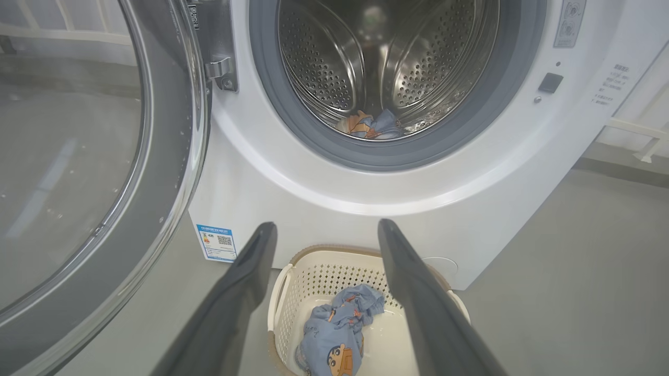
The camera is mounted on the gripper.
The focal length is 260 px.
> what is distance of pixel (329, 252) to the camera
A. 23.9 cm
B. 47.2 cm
B. 47.2 cm
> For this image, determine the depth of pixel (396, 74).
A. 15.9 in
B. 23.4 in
B. 23.4 in
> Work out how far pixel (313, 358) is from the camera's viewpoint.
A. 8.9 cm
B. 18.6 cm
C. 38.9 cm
C. 38.9 cm
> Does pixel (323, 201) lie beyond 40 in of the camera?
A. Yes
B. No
B. No
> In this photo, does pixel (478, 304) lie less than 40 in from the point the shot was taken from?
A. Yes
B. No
A. Yes
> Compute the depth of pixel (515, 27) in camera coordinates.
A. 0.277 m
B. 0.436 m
A. 0.277 m
